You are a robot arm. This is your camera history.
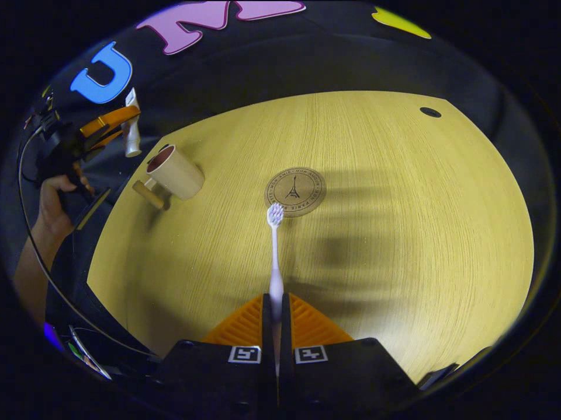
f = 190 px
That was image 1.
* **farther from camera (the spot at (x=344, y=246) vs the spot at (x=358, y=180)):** The spot at (x=358, y=180)
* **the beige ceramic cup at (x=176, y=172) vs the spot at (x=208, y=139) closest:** The beige ceramic cup at (x=176, y=172)
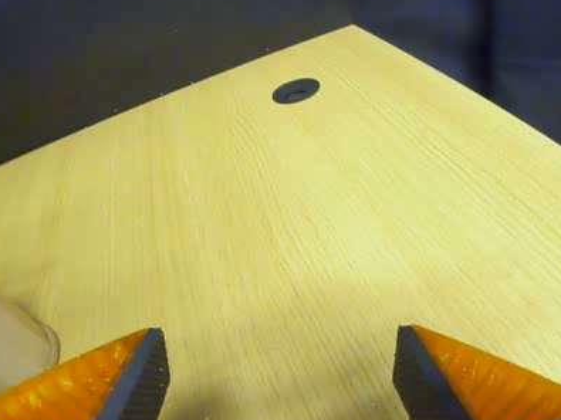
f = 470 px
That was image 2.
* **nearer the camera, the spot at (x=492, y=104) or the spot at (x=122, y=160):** The spot at (x=492, y=104)
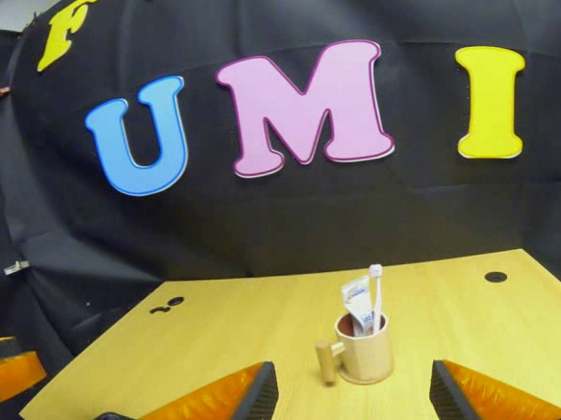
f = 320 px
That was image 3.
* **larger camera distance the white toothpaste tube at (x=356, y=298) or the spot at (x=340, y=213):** The spot at (x=340, y=213)
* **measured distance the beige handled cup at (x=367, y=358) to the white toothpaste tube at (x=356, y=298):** 9.9 centimeters
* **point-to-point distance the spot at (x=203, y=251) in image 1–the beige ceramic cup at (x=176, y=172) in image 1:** 15.6 centimeters
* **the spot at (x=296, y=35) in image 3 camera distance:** 57.2 centimeters
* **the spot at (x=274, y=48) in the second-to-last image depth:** 55.3 centimeters
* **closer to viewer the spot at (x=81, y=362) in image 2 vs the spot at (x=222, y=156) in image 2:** The spot at (x=81, y=362) in image 2
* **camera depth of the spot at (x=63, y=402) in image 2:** 10.5 centimeters
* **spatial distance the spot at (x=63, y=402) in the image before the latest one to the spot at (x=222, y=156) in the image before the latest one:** 32.0 centimeters
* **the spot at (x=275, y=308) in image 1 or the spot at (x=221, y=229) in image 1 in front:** The spot at (x=275, y=308) in image 1
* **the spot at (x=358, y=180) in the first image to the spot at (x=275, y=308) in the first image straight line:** 20.9 centimeters
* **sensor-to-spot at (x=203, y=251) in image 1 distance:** 25.6 centimeters
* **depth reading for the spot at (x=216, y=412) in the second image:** 22.0 centimeters
